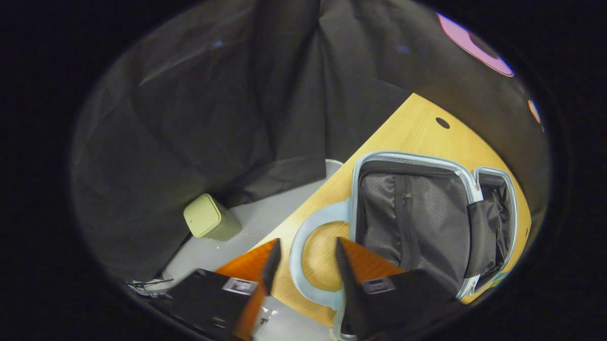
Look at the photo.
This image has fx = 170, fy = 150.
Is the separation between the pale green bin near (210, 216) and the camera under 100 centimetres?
Yes.
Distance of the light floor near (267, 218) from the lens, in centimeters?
Around 83.5 centimetres.
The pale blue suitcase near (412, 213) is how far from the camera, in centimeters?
About 17.9 centimetres.
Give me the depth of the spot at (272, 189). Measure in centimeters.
84.7 centimetres or so.
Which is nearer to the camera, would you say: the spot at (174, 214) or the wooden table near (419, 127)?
Looks like the wooden table near (419, 127).
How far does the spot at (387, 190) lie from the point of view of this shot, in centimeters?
Close to 20.3 centimetres.
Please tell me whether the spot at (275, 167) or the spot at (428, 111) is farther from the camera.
The spot at (275, 167) is deeper.
